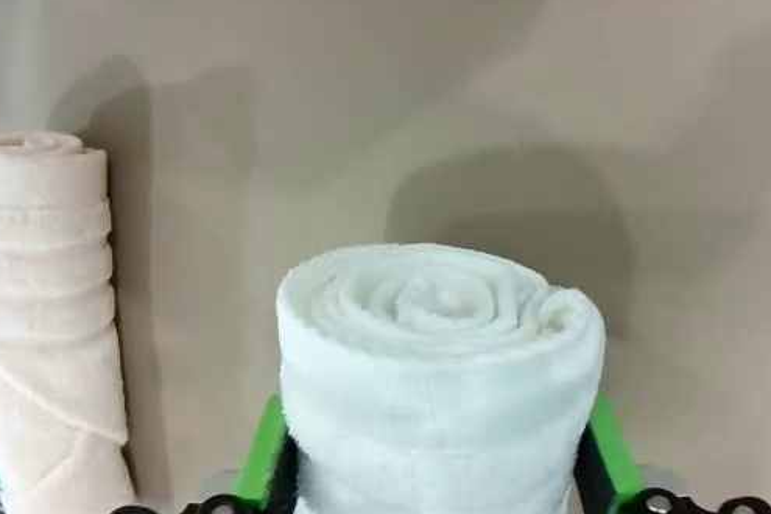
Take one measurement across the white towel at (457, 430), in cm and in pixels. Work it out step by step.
Actual size ≈ 6.1 cm
Opposite edges: (296, 438), (584, 424)
Size in pixels = √((584 − 296)² + (438 − 424)²) = 288 px
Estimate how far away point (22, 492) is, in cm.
18.9
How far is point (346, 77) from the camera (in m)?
0.161
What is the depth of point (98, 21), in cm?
18.0
